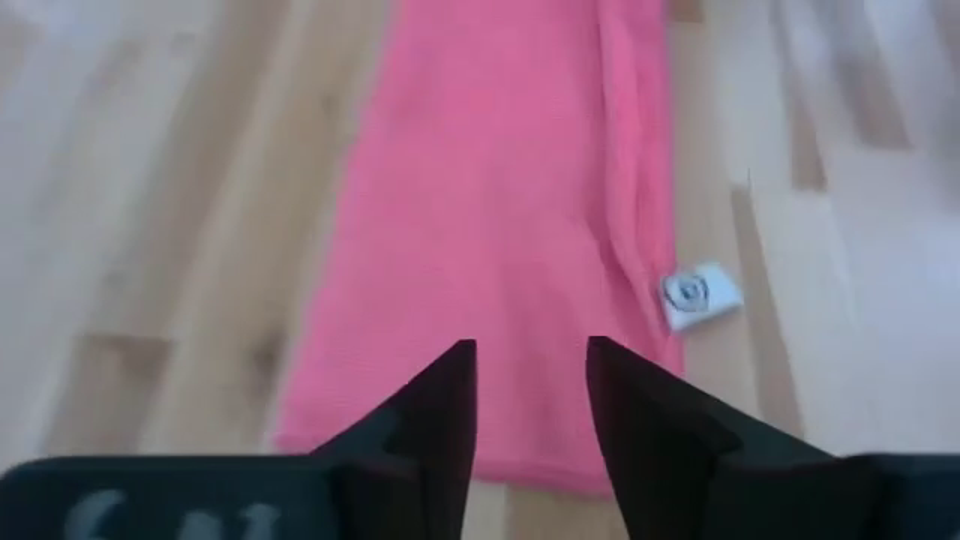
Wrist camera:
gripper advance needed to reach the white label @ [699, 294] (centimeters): 8
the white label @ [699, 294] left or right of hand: right
